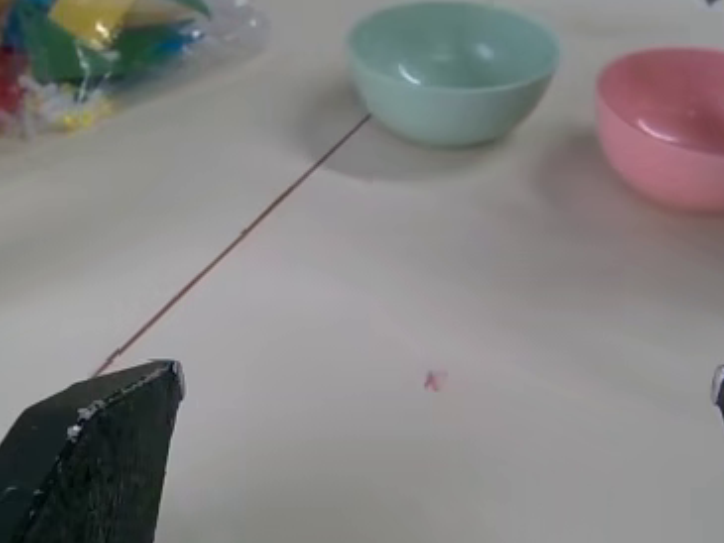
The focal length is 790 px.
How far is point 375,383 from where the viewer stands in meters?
0.317

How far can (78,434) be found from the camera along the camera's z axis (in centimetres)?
7.2

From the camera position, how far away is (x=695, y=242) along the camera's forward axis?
395 millimetres

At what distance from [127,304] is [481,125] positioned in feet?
0.684

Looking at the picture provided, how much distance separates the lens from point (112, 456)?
7.7 cm

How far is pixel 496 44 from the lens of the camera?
1.594ft

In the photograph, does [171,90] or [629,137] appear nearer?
[629,137]

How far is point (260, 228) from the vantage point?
0.400m

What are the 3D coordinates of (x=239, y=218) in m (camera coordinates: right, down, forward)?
(-0.063, -0.026, 0.405)

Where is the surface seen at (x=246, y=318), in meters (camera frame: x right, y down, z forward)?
(-0.051, 0.021, 0.349)

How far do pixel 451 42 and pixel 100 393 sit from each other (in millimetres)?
449

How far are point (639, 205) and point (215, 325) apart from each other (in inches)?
9.21

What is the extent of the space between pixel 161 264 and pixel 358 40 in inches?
7.23

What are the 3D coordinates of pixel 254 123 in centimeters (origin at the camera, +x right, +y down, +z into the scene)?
(-6.4, -8.7, 47.4)

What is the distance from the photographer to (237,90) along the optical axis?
1.649 ft

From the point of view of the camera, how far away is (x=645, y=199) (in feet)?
1.390

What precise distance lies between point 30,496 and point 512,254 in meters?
0.340

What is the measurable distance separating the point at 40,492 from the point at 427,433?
0.797 ft

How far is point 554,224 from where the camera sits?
16.00 inches
